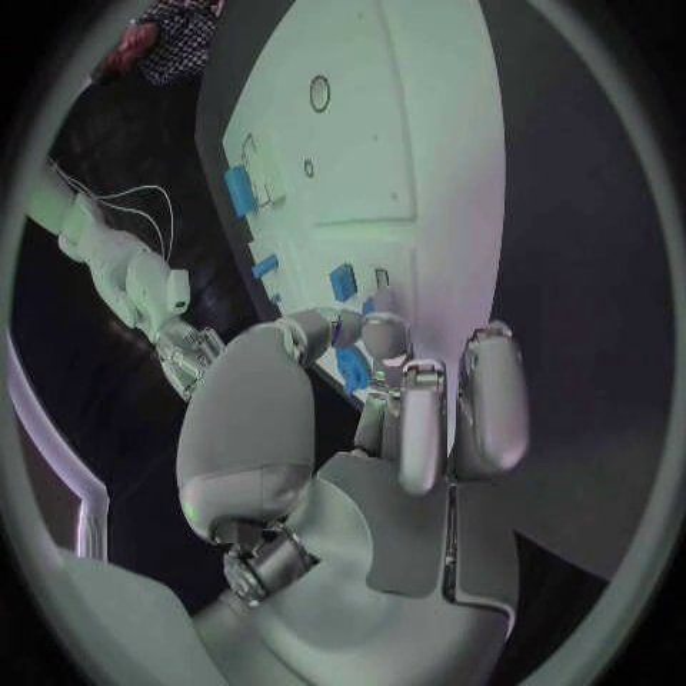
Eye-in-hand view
Input: Guess how far the point at (x=486, y=265) is from the lens. In centimetres, please. Just the number.
Output: 8.7
Input: distance the point at (x=306, y=196) and the point at (x=388, y=220)
In centimetres, please. Just the number.
Output: 8.3
Input: If I'm looking through this camera, how far away is the point at (x=386, y=270)? In centimetres, please. Just the number.
Output: 13.8
